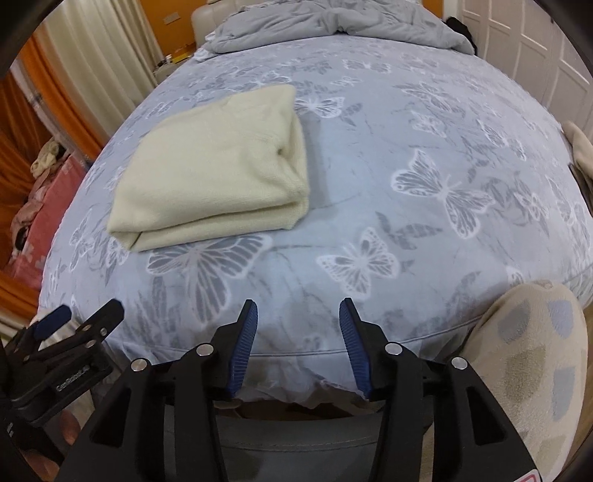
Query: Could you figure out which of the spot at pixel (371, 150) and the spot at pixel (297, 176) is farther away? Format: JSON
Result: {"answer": "spot at pixel (371, 150)"}
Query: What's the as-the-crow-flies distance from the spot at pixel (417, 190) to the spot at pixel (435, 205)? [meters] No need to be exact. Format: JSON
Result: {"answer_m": 0.03}
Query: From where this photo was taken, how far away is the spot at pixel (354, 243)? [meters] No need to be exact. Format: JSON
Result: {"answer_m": 0.22}
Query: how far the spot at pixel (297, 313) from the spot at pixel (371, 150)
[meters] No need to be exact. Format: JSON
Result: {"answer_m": 0.22}
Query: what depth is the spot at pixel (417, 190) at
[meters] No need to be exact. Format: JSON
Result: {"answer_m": 0.23}
